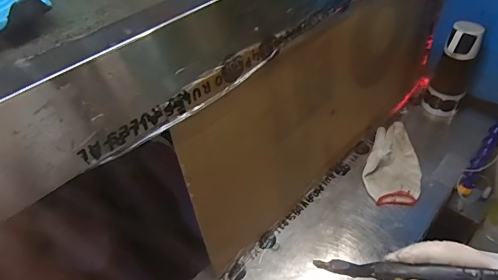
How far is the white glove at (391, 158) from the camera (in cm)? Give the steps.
Edge pixels: (396, 121), (396, 204)
Physical span: about 15.9 cm
Span in pixels = 204 - 121 = 83 px
Focal length: about 370 px
Depth = focal length * physical span / span in pixels = 370 * 15.9 / 83 = 70.9 cm
